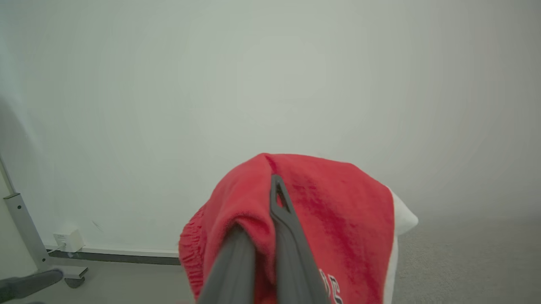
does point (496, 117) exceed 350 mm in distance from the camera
Yes
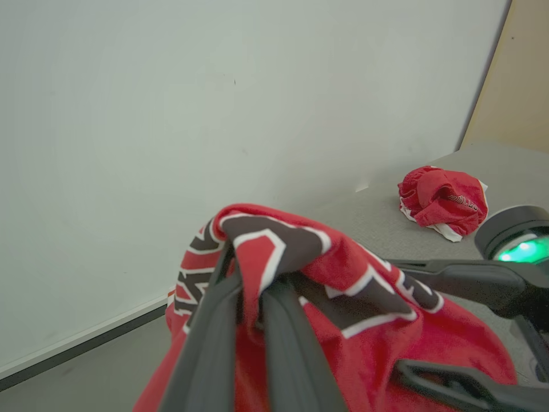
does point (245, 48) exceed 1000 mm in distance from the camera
No
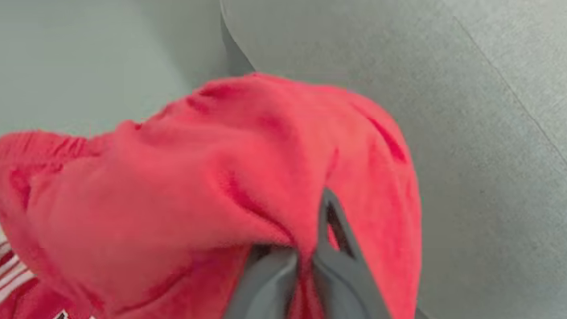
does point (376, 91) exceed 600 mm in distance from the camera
No
